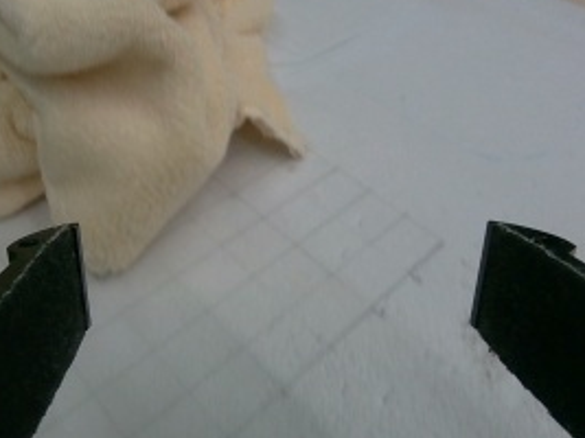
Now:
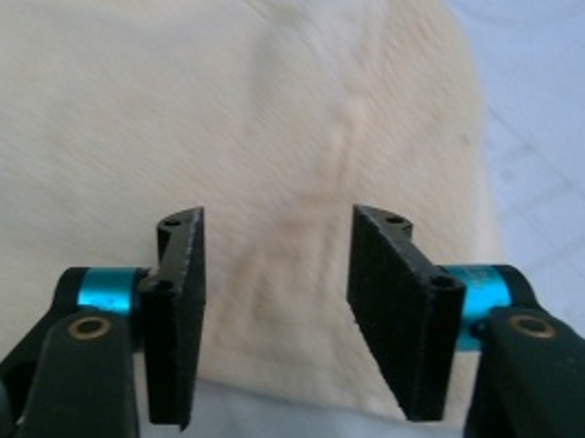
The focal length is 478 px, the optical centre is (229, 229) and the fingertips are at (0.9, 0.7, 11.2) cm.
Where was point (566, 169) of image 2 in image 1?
[333, 159]
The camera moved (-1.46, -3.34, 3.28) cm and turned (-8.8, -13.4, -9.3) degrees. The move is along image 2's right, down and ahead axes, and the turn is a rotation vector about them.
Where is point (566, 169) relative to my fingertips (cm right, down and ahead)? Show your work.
Match in image 1: (333, 159)
Lens distortion: small
Corrected for the turn = (333, 159) rotated by (8.8, 13.4, 9.3) degrees = (483, 102)
Shift in x = 483 - 566 = -83 px
Pixels from centre = 483 - 229 = 254 px
Depth = (focal length × move right - pixels from centre × move ahead) / shift = (478 × (-1.46) - 254 × 3.28) / (-83) = (-697.88 - 833.12) / (-83) = -1531 / (-83) = 18.4 cm
Right of the camera = (x - centre x) × depth / focal length = (566 - 229) × 18.4 / 478 = 13.0 cm
Down from the camera = (y - centre y) × depth / focal length = (169 - 229) × 18.4 / 478 = -2.3 cm
Offset = (right, down, depth) - fingertips = (13.0, -2.3, 18.4) - (0.9, 0.7, 11.2) = (12.1, -3.0, 7.2) cm
Between the fingers? no
